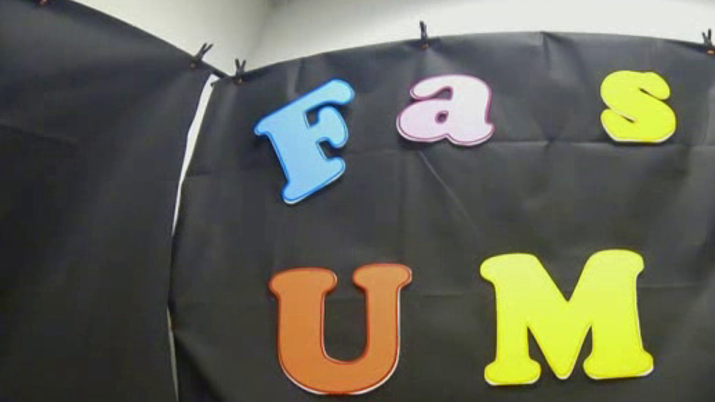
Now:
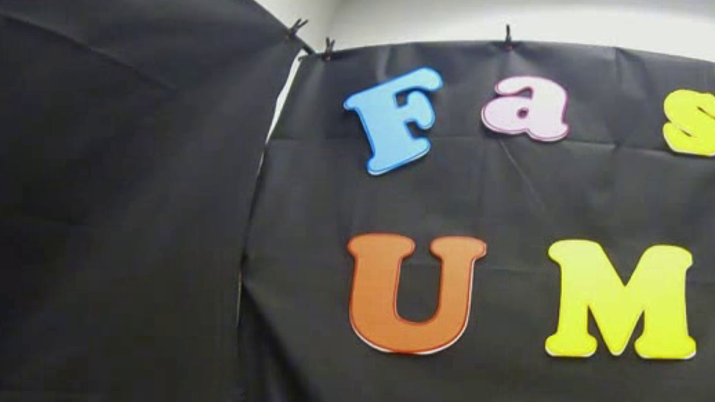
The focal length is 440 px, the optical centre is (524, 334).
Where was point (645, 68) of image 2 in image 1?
[577, 51]
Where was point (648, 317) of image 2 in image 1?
[596, 333]
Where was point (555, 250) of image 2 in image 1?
[487, 268]
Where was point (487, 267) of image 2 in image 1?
[416, 293]
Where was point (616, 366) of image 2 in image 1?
[565, 390]
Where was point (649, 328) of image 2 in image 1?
[598, 345]
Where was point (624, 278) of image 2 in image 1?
[566, 292]
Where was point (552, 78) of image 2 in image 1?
[474, 74]
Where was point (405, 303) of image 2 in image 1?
[332, 341]
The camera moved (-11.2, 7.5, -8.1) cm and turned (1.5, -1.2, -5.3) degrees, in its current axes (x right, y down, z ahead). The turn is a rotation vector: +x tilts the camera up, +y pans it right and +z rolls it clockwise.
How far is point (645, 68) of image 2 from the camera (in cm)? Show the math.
Match in image 1: (577, 51)
Lens distortion: too large to triangulate
Estimated depth ≈ 98.8 cm
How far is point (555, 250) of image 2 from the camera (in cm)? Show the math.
Match in image 1: (487, 268)
Lens distortion: too large to triangulate
Estimated depth ≈ 92.8 cm
